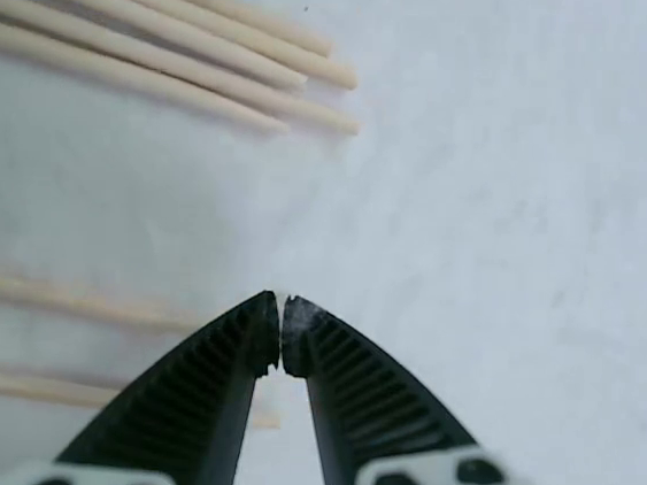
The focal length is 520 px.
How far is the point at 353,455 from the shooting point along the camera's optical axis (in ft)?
0.283

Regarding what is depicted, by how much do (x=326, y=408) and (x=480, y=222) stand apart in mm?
100

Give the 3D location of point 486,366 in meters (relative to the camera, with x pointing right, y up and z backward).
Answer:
(0.055, -0.042, -0.179)

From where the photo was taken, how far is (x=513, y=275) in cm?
18.0

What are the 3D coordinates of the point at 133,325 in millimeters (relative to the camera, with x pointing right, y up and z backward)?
(-56, -25, -151)

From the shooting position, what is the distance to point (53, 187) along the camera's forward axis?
0.145m

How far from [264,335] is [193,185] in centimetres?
5.6

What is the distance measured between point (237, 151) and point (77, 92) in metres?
0.047

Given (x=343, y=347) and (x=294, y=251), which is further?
(x=294, y=251)

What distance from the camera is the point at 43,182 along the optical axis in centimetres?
14.4

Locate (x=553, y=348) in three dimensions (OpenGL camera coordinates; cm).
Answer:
(7.9, -3.7, -18.4)

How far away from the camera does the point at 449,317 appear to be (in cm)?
17.5

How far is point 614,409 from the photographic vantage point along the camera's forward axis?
191 mm

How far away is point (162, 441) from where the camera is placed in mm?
87

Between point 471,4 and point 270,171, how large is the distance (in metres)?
0.086

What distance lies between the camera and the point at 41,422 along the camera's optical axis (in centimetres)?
14.6

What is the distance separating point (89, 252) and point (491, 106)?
0.134m

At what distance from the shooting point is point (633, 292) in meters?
0.191

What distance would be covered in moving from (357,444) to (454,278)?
96 millimetres

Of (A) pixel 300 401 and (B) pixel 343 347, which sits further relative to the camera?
(A) pixel 300 401

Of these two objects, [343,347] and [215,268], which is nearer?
[343,347]
